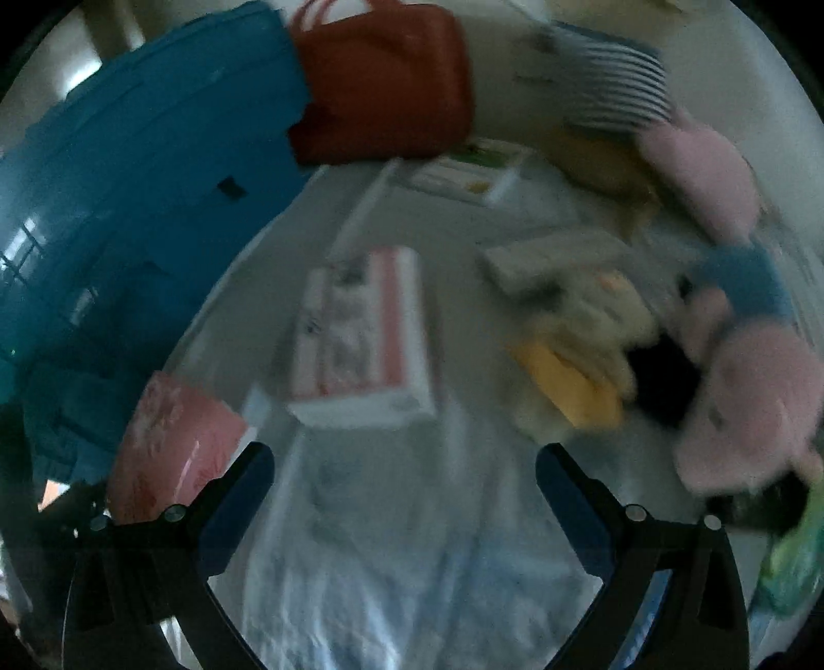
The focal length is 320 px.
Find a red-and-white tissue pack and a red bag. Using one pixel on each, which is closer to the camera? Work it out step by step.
Red-and-white tissue pack: pixel (361, 346), depth ≈ 18.7 cm
Red bag: pixel (381, 83), depth ≈ 27.8 cm
Depths: 18.7 < 27.8
Closer to the camera: red-and-white tissue pack
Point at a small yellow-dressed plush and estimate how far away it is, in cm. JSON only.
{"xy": [572, 361], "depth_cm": 15.8}
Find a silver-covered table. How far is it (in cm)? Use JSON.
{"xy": [361, 593], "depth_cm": 15.3}
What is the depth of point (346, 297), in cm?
20.7
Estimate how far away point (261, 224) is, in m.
0.36
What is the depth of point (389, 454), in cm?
19.8
